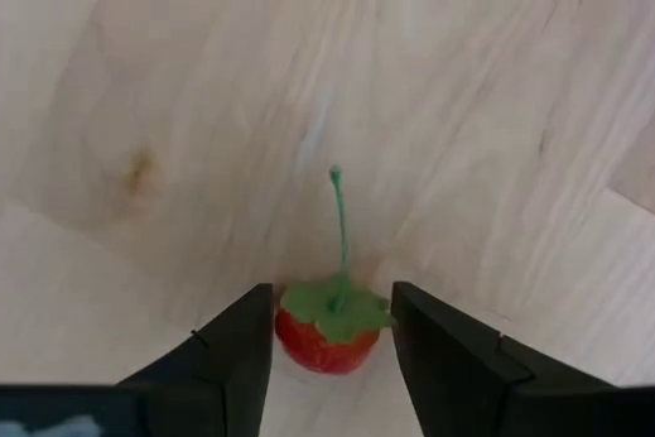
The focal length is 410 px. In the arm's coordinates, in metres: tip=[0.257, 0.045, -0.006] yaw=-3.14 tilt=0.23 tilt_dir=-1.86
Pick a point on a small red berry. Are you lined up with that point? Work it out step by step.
Small red berry: at (326, 340)
Where the gripper would land: (331, 299)
Offset right in the picture ≈ -0.002 m
Offset up in the picture ≈ -0.009 m
Picture right, in the arm's axes = (cos(yaw), sin(yaw)) = (cos(-3.14), sin(-3.14)) = (-1.000, -0.002)
Picture up, in the arm's axes = (-sin(yaw), cos(yaw)) = (0.002, -1.000)
Move = offset right * picture right + offset up * picture up = -0.002 * (-1.000, -0.002) + (-0.009) * (0.002, -1.000) = (0.002, 0.009) m
Target = tip + move = (0.257, 0.045) + (0.002, 0.009) = (0.259, 0.054) m
Distance to move = sqrt(0.002^2 + 0.009^2) = 0.009 m
Lined up (within 0.02 m)? 0.009 < 0.02, so yes
